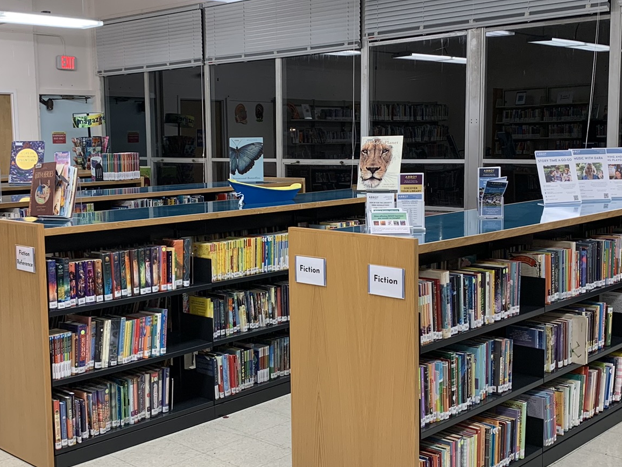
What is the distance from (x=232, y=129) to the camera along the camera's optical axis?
9642 mm

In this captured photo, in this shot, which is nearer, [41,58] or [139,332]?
[139,332]

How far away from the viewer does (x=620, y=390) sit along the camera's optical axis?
436cm

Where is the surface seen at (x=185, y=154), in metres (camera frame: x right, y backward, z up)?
(-1.73, -10.30, 1.09)

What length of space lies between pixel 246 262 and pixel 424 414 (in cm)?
174

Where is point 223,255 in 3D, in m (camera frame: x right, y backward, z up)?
(-0.50, -4.26, -0.12)

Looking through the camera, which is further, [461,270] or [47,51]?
[47,51]

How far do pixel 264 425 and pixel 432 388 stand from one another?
1537 mm

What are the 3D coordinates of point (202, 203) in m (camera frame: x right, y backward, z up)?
(-0.69, -4.72, 0.19)

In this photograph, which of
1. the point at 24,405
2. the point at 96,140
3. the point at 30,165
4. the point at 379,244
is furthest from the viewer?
the point at 96,140

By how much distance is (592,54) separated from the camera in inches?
259

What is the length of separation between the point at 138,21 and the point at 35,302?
7915 millimetres

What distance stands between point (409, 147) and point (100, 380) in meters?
4.76

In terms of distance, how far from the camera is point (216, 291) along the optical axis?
4.42 metres

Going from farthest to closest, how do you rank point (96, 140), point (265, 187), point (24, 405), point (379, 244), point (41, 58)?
point (41, 58) > point (96, 140) > point (265, 187) > point (24, 405) > point (379, 244)

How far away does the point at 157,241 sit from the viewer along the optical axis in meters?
4.27

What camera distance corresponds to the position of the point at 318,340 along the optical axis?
10.4 ft

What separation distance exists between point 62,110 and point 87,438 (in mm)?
8500

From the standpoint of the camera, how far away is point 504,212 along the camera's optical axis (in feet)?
13.6

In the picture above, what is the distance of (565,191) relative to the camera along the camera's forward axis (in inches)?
185

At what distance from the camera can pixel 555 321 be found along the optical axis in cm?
377

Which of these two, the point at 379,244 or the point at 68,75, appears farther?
the point at 68,75

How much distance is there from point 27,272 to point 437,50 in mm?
5207
